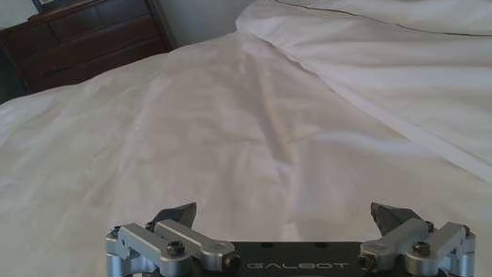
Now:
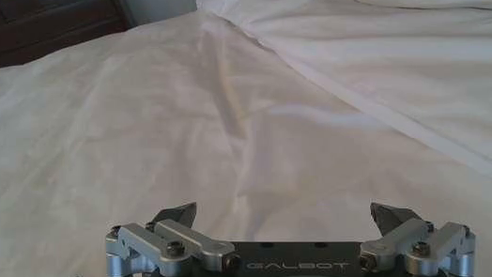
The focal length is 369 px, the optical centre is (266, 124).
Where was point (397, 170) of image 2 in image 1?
[450, 202]
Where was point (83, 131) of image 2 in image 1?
[134, 153]
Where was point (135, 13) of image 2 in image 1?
[177, 35]
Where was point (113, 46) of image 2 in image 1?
[158, 67]
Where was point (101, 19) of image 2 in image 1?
[144, 39]
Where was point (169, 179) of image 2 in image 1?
[219, 203]
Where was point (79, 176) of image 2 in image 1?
[133, 198]
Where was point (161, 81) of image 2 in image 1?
[206, 104]
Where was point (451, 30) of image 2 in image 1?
out of view
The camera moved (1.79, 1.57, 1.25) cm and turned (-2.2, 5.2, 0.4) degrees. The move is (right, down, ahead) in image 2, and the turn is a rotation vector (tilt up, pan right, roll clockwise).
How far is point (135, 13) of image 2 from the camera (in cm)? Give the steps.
In image 1: (177, 35)
Lens distortion: small
With the camera's turn undone = (177, 35) rotated by (2.2, -5.2, -0.4) degrees = (139, 18)
Disparity in y = 18 - 13 = 5 px, too small to triangulate
Depth by eye: about 313.6 cm
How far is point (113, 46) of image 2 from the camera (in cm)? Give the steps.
In image 1: (158, 67)
Lens distortion: small
With the camera's turn undone = (158, 67) rotated by (2.2, -5.2, -0.4) degrees = (119, 51)
Disparity in x = 119 - 113 = 6 px, too small to triangulate
Depth by eye: about 116.2 cm
